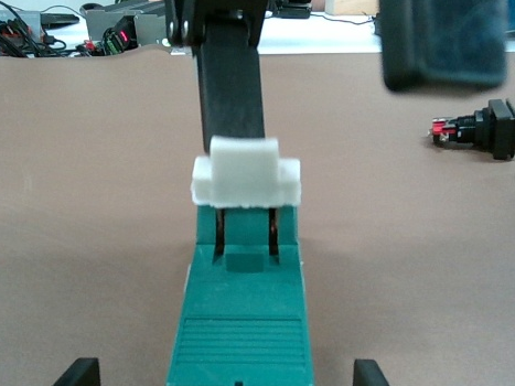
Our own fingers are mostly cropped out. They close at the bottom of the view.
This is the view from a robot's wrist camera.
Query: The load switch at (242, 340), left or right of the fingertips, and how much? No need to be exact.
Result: Right by 6 millimetres
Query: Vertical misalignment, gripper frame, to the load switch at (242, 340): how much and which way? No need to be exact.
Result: Up by 28 millimetres
